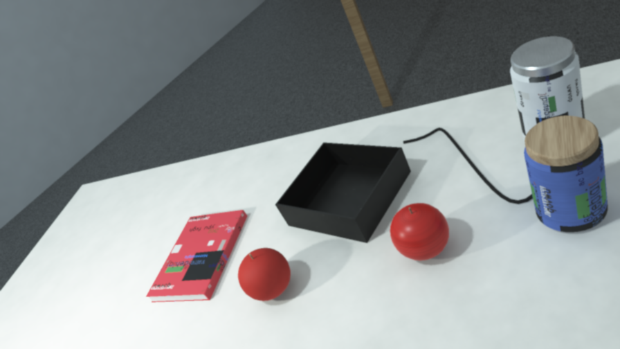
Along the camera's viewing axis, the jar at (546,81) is 631 millimetres out.
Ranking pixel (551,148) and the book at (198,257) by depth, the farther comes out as the book at (198,257).
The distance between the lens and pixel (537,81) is 637 millimetres.
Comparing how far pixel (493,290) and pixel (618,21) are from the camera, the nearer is pixel (493,290).
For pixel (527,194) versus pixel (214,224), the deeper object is pixel (214,224).
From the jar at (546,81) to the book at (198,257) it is 602 millimetres.
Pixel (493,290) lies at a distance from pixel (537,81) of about 273 millimetres.
